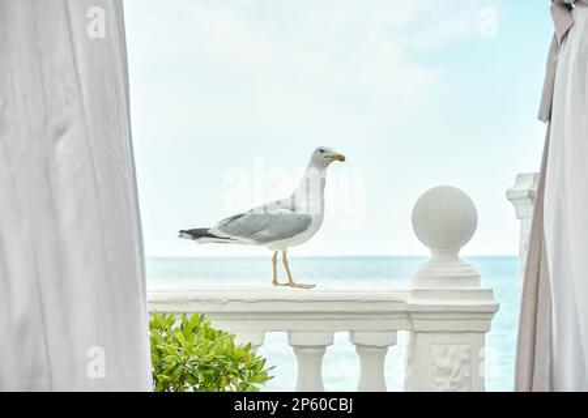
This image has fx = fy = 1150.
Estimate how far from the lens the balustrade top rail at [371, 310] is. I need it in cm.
Roughly 329.4 cm.
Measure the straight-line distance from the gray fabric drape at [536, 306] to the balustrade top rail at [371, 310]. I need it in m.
roughly 0.466 m
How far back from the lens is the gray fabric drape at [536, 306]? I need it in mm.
It's 3248 mm away.
